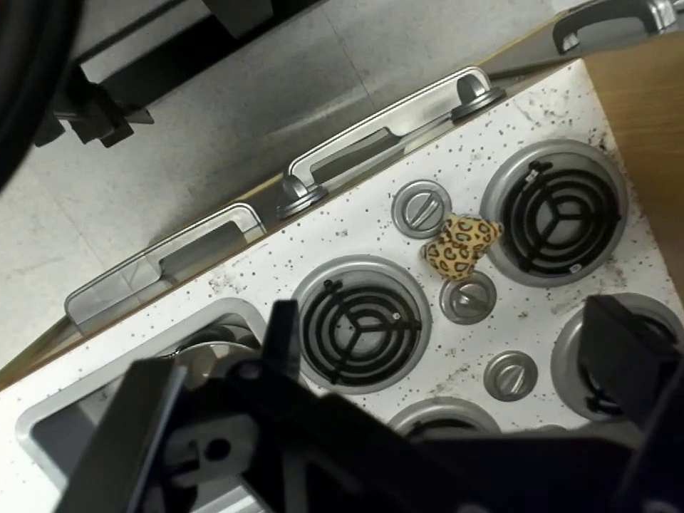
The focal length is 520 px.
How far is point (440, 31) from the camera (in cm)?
96.4
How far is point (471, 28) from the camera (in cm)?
96.6
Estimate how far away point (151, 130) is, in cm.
96.5
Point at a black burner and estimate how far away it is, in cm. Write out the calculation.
Pixel: (362, 319)
Edges: (352, 386), (367, 285)
Apparent size = sqrt((367 - 352)^2 + (386 - 285)^2) = 102 px
Actual size ≈ 9.9 cm
Distance from the camera = focal length * actual size / apparent size = 520 * 9.9 / 102 = 50.5 cm
